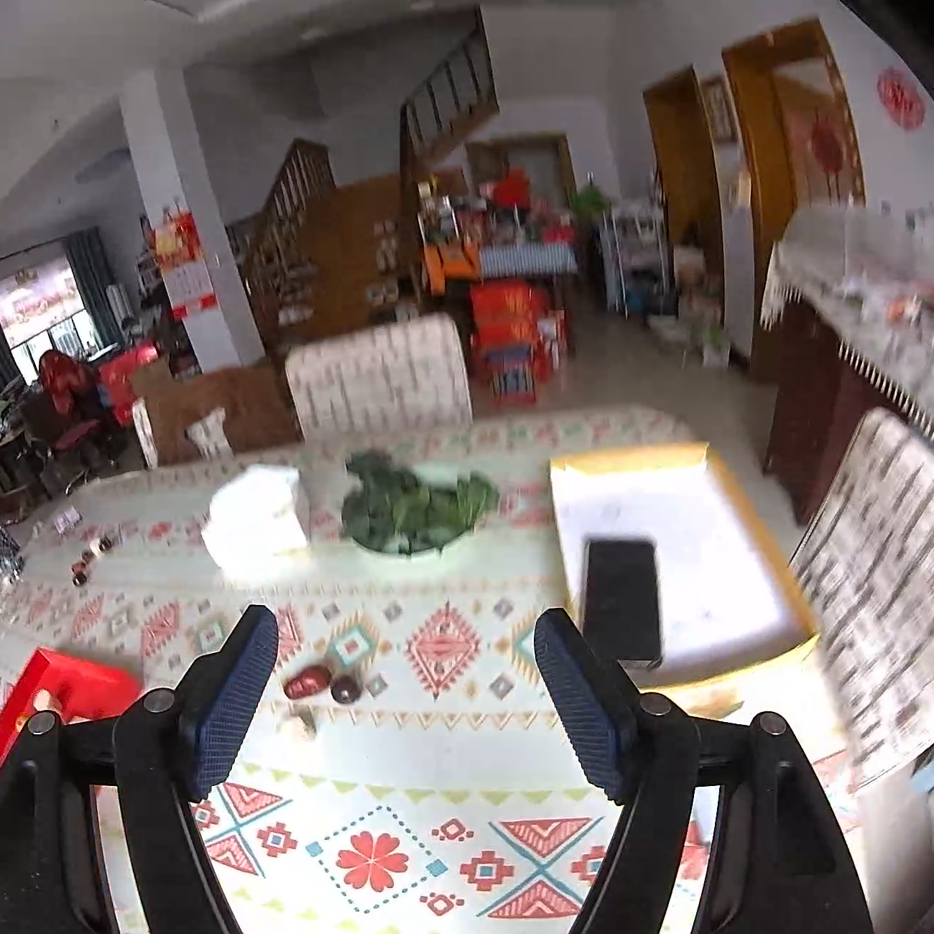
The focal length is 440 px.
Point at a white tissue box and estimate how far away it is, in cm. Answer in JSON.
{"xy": [261, 525], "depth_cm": 55.1}
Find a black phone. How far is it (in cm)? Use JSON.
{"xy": [621, 600], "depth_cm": 37.4}
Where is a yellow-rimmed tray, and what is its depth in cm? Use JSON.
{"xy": [684, 460], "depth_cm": 49.6}
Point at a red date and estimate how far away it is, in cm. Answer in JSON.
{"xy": [307, 681], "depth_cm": 37.3}
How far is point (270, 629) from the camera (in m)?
0.109
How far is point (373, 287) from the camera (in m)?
3.315
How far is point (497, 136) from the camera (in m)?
3.335
